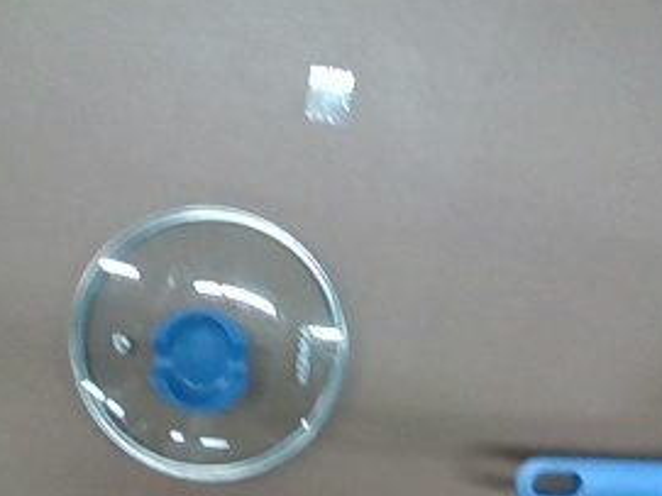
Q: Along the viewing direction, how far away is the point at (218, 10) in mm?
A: 584 mm
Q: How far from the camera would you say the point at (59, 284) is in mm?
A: 592 mm
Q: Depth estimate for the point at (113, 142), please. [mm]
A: 587 mm
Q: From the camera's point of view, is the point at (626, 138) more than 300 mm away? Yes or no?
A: yes
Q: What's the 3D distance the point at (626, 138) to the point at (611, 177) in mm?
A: 25 mm
